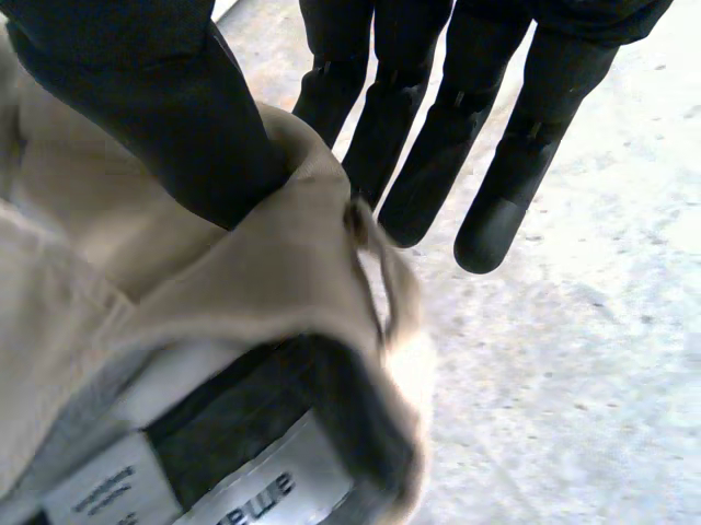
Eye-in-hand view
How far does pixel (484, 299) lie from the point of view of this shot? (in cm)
66

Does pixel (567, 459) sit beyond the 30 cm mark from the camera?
yes

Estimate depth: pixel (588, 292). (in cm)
62

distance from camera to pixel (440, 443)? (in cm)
64

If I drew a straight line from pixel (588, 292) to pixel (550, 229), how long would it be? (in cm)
11

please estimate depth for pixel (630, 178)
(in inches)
25

